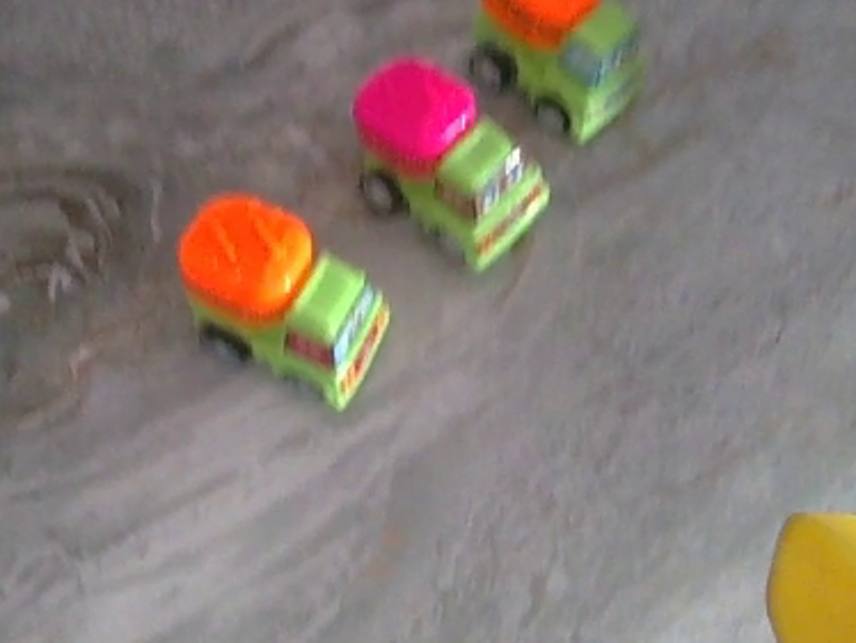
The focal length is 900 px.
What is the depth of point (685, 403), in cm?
21.8
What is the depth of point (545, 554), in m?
0.20
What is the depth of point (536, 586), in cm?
20.2
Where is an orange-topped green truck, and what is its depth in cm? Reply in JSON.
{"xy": [557, 40], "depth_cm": 23.7}
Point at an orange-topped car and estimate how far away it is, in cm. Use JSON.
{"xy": [273, 300], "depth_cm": 20.3}
